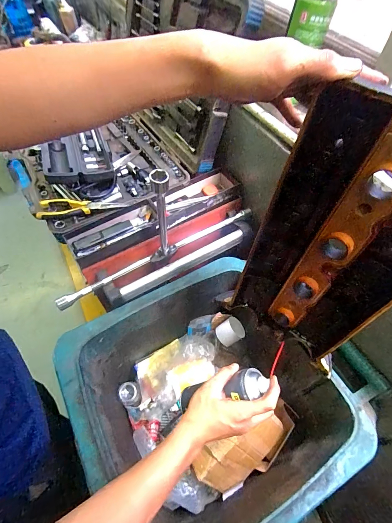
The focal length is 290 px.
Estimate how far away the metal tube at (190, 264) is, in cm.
66.5
